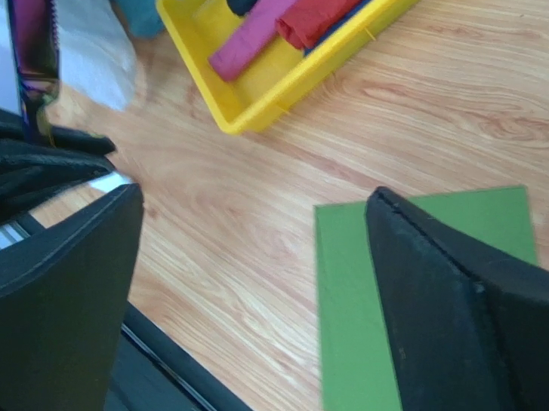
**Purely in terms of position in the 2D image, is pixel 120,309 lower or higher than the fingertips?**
lower

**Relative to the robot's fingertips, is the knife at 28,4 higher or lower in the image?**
higher

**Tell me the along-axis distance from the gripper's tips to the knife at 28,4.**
80 mm

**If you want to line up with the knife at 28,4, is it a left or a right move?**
left

